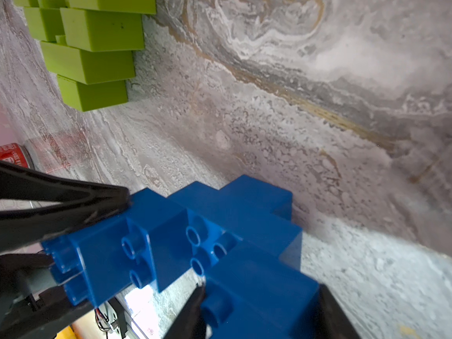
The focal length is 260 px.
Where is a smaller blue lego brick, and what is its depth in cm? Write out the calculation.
Location: (250, 279)
Opposite edges: (206, 283), (317, 302)
Apparent span = sqrt((317 - 206)**2 + (302 - 283)**2) = 113 px
True span ~ 3.5 cm
Depth = focal length * true span / apparent span = 260 * 3.5 / 113 = 8.1 cm
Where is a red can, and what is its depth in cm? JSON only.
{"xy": [11, 152], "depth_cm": 44.1}
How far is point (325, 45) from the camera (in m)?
0.10
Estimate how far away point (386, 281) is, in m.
0.11
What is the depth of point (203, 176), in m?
0.17
